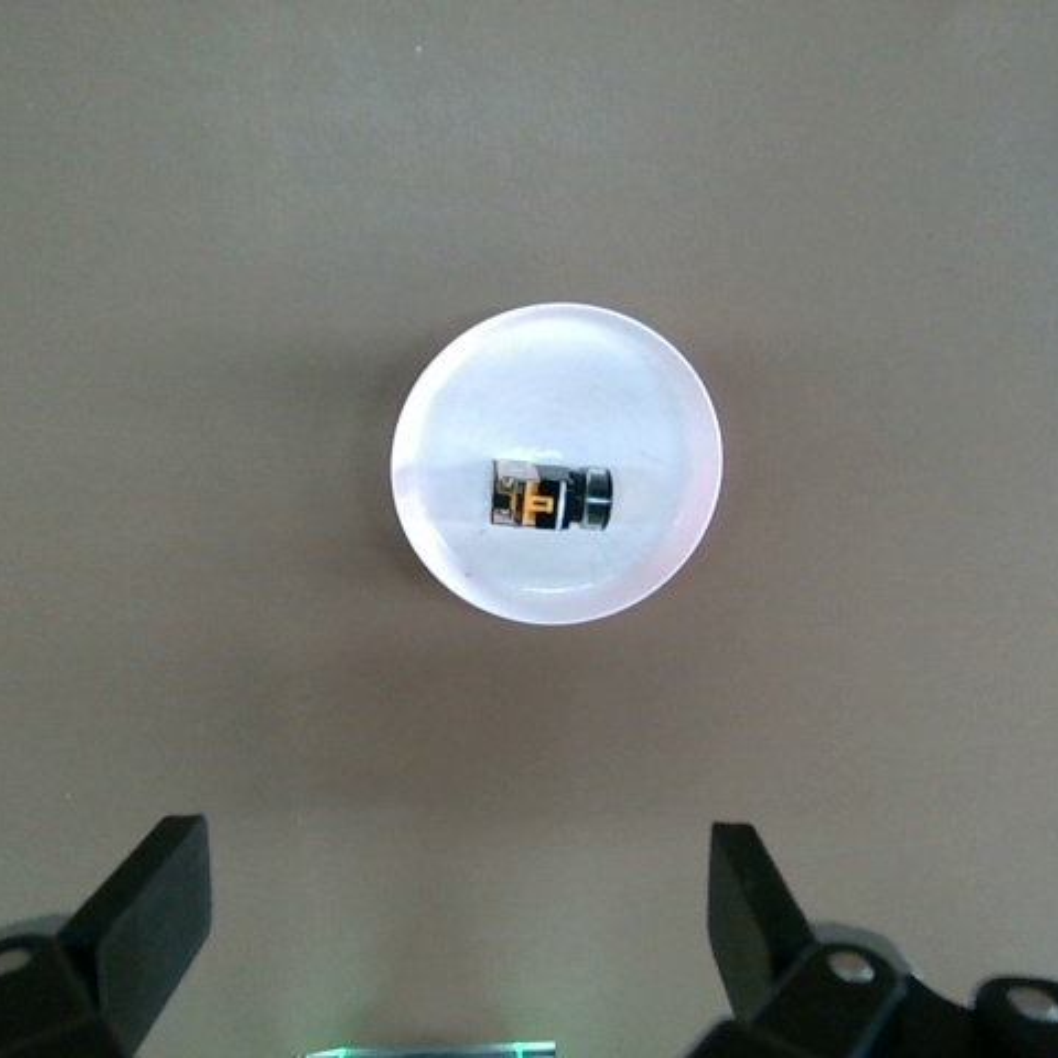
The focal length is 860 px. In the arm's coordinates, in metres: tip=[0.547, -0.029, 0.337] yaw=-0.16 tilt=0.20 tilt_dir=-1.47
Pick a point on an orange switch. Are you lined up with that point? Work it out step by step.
Orange switch: at (552, 499)
Going straight down, the gripper lands at: (465, 456)
Gap right in the picture ≈ 0.046 m
Gap up in the picture ≈ -0.018 m
Picture right, in the arm's axes = (cos(yaw), sin(yaw)) = (cos(-0.16), sin(-0.16)) = (0.987, -0.159)
Picture up, in the arm's axes = (-sin(yaw), cos(yaw)) = (0.159, 0.987)
Move = gap right * picture right + gap up * picture up = 0.046 * (0.987, -0.159) + (-0.018) * (0.159, 0.987) = (0.043, -0.025) m
Target = tip + move = (0.547, -0.029) + (0.043, -0.025) = (0.590, -0.054) m
Distance to move = sqrt(0.043^2 + (-0.025)^2) = 0.050 m
Lined up (within 0.02 m)? 0.050 >= 0.02, so no
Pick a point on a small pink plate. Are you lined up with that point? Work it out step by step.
Small pink plate: at (565, 375)
Going straight down, the gripper lands at: (465, 456)
Gap right in the picture ≈ 0.057 m
Gap up in the picture ≈ 0.045 m
Picture right, in the arm's axes = (cos(yaw), sin(yaw)) = (cos(-0.16), sin(-0.16)) = (0.987, -0.159)
Picture up, in the arm's axes = (-sin(yaw), cos(yaw)) = (0.159, 0.987)
Move = gap right * picture right + gap up * picture up = 0.057 * (0.987, -0.159) + 0.045 * (0.159, 0.987) = (0.063, 0.035) m
Target = tip + move = (0.547, -0.029) + (0.063, 0.035) = (0.610, 0.006) m
Distance to move = sqrt(0.063^2 + 0.035^2) = 0.072 m
Lined up (within 0.02 m)? 0.072 >= 0.02, so no
